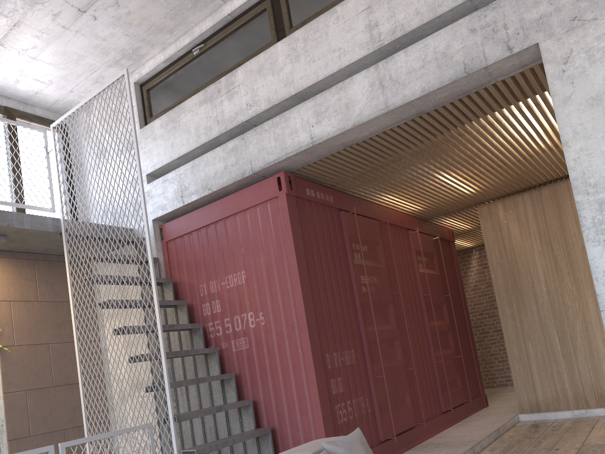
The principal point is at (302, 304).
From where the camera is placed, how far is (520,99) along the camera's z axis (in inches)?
178

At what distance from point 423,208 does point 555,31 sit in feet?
13.2

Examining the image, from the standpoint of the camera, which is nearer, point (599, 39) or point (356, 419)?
point (599, 39)

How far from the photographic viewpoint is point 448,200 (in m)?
7.39

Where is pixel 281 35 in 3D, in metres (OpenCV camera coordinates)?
(-0.21, -2.65, 5.10)

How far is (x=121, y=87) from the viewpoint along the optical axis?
21.2ft

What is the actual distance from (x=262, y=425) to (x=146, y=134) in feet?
12.1

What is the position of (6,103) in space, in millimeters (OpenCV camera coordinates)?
(-3648, -2490, 6392)

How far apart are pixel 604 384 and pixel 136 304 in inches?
235

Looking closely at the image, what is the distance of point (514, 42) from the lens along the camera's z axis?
3.75 meters

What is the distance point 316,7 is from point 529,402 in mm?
5749

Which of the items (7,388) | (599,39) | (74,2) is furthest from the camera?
(7,388)

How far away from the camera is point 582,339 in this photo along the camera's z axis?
274 inches

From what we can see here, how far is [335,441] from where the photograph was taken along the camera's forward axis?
3.07 m

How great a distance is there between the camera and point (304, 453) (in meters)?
2.94

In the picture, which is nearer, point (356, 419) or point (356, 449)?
point (356, 449)

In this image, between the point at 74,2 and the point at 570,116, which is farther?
the point at 74,2

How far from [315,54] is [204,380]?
3.23 metres

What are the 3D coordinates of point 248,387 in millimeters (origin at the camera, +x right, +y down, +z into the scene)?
(-563, 858, 5399)

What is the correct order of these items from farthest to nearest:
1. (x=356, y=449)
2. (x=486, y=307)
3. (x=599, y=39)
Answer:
1. (x=486, y=307)
2. (x=599, y=39)
3. (x=356, y=449)

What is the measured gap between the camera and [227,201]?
5.54 metres

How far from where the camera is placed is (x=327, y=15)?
469cm

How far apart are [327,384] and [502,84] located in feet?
9.97
